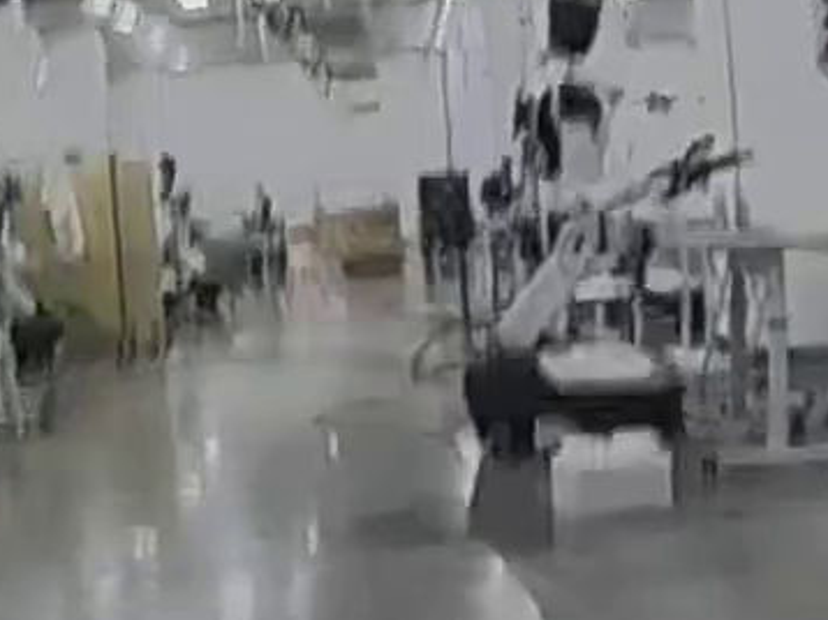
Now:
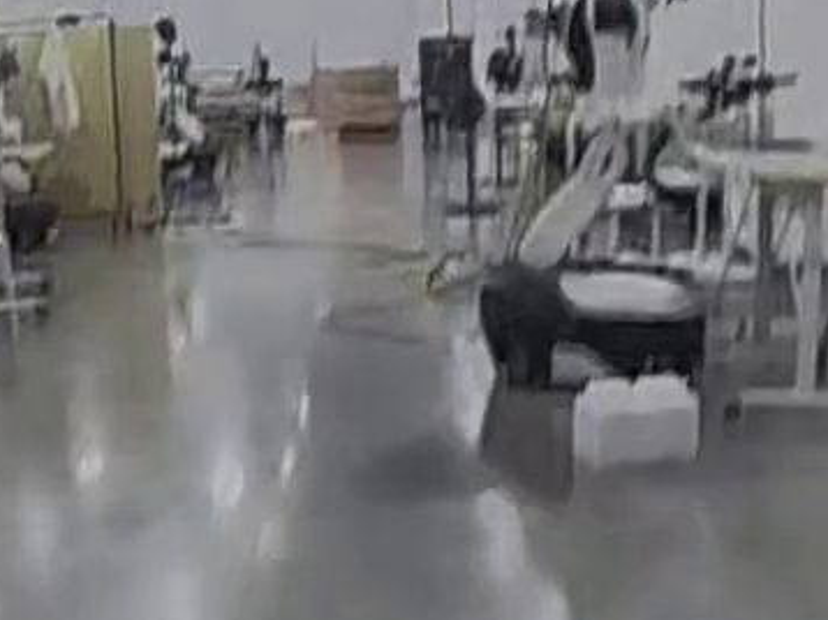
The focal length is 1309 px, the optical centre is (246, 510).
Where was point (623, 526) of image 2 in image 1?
[601, 563]
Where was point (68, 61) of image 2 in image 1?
[72, 192]
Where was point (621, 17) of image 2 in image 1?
[585, 107]
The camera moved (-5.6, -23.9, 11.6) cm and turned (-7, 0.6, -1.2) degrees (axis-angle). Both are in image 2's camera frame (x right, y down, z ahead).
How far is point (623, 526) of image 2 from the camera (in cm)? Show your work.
In image 1: (601, 563)
Lens distortion: too large to triangulate
Depth ≈ 289.0 cm
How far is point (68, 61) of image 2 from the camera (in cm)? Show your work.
In image 1: (72, 192)
Lens distortion: too large to triangulate
Depth ≈ 658.9 cm
